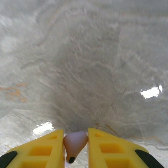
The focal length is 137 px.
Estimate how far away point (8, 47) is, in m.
0.086
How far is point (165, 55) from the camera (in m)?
0.077
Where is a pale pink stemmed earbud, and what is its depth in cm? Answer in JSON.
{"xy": [75, 141], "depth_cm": 8.5}
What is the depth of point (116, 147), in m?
0.071
